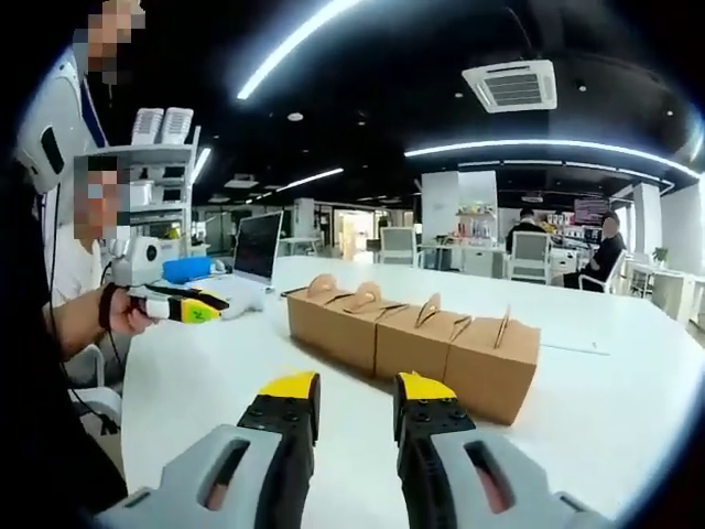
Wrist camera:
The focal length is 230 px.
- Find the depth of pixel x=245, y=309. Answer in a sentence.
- Along the camera's viewing axis, pixel x=245, y=309 is 20.0 in out.
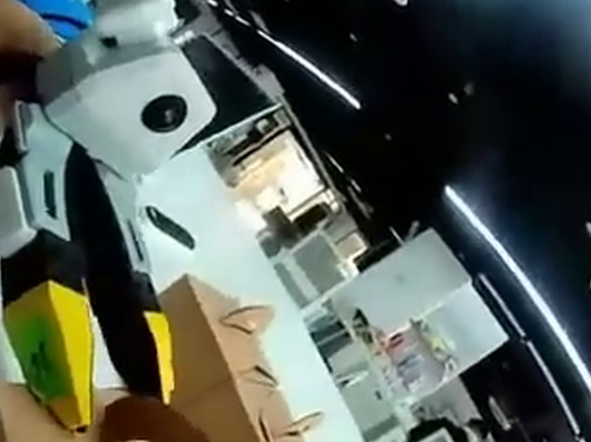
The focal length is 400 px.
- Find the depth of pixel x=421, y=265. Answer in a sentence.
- Along the camera's viewing axis, pixel x=421, y=265 is 191.3 in out.
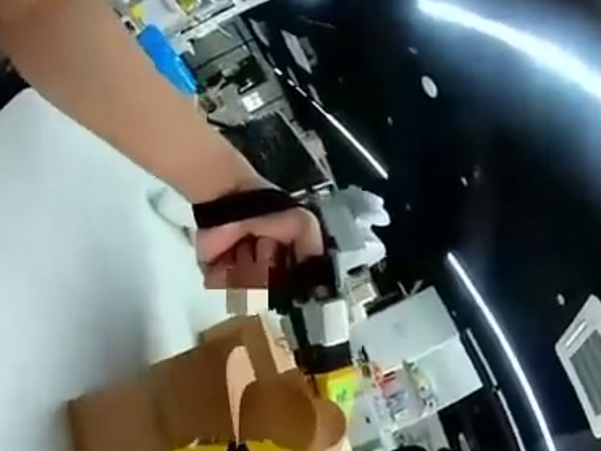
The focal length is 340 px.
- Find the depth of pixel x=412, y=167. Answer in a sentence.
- Along the camera's viewing axis, pixel x=412, y=167 is 163.7 in out.
